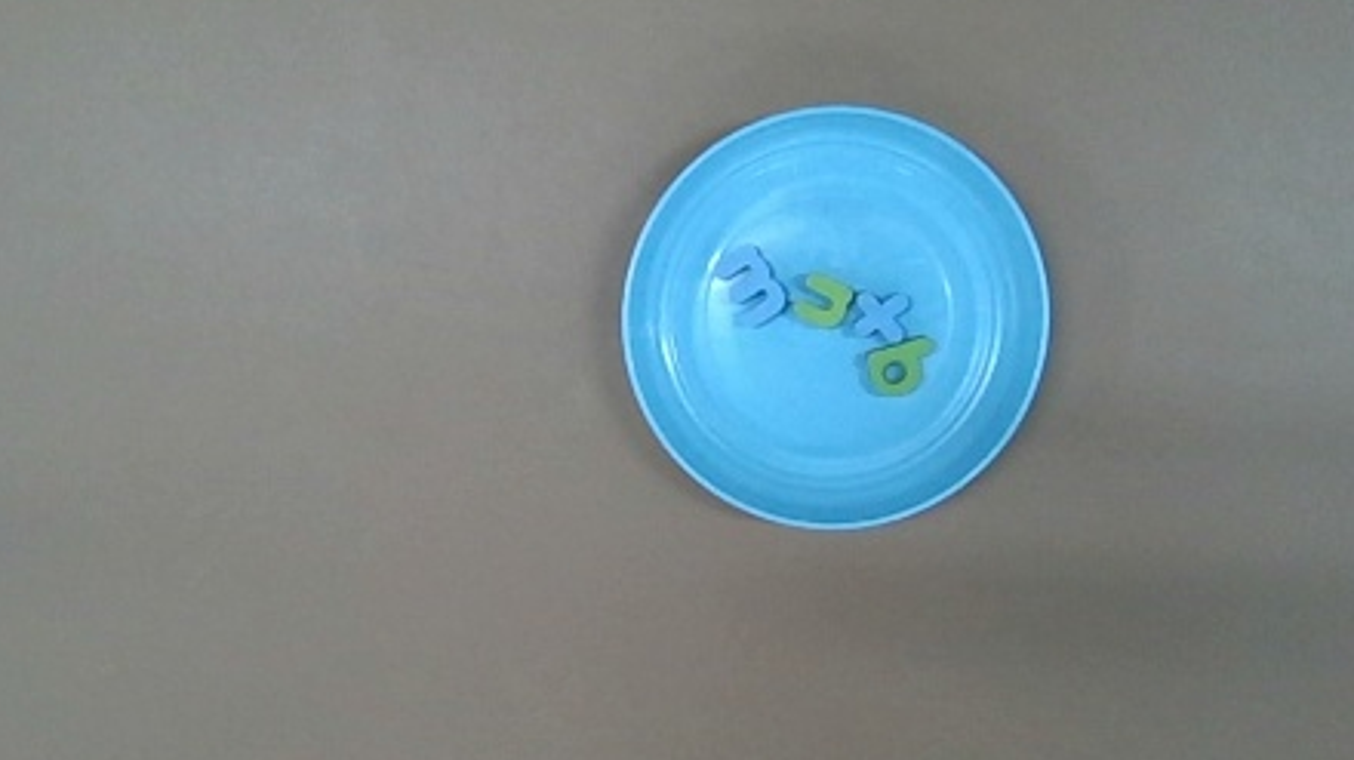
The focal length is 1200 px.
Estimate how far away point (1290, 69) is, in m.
0.558
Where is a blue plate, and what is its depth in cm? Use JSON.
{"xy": [838, 303], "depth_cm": 57.7}
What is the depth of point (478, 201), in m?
0.597
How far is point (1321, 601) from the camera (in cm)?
58.2
